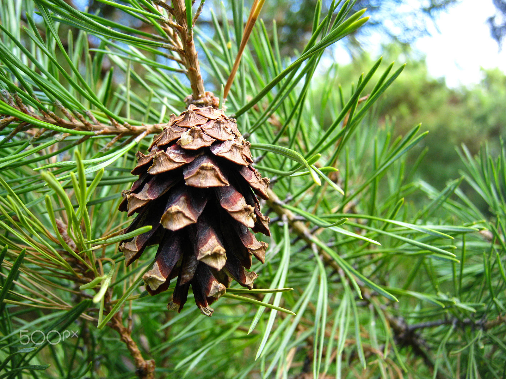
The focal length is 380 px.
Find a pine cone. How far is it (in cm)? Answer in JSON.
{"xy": [197, 208], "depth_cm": 8.7}
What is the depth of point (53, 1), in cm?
8.4
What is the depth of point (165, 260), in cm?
8.6
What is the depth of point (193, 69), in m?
0.11
